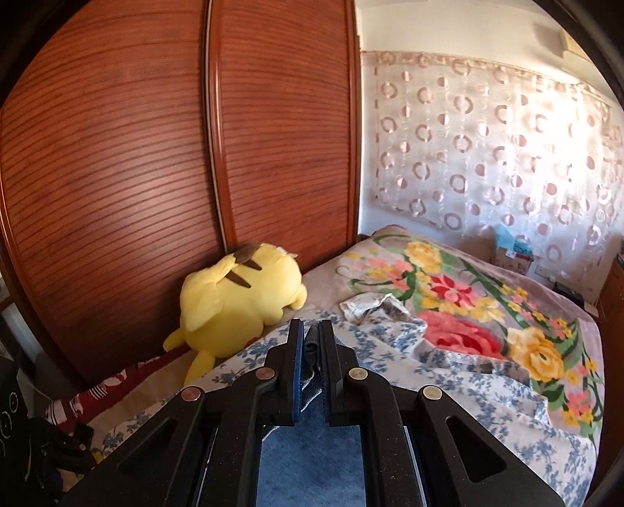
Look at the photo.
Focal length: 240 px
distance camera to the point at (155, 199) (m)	0.53
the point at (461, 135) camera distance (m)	1.25
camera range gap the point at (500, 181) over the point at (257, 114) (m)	0.59
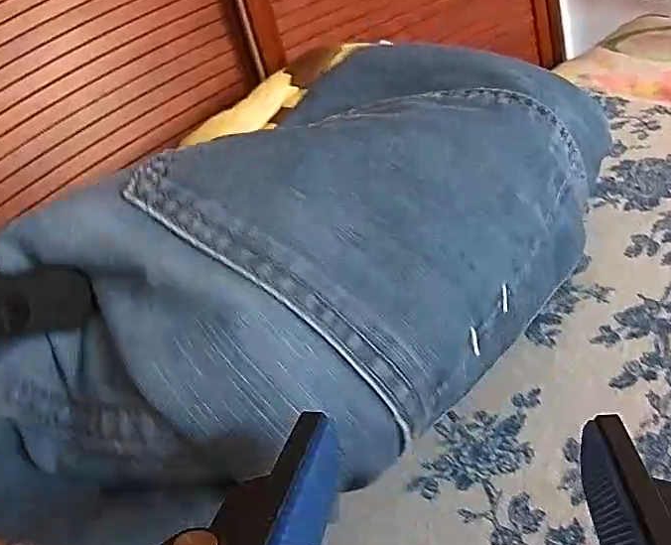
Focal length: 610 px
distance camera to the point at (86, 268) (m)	0.17
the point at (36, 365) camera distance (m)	0.16
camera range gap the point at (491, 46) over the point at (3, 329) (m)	0.96
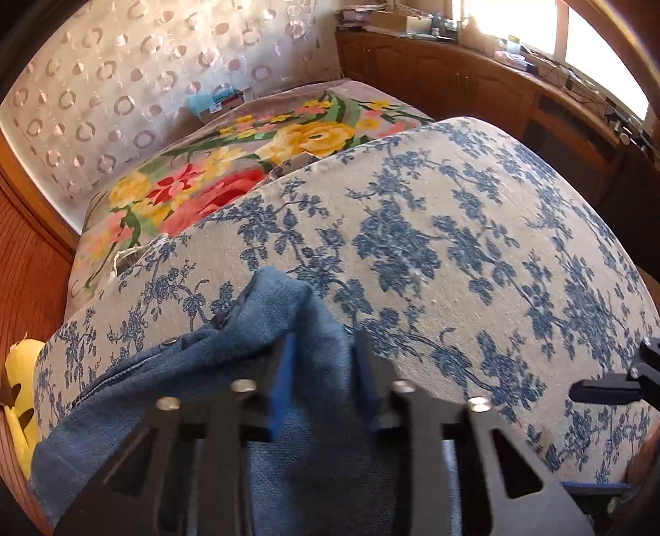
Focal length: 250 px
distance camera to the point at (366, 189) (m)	0.18
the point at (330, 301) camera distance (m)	0.14
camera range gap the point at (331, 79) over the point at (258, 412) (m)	1.38
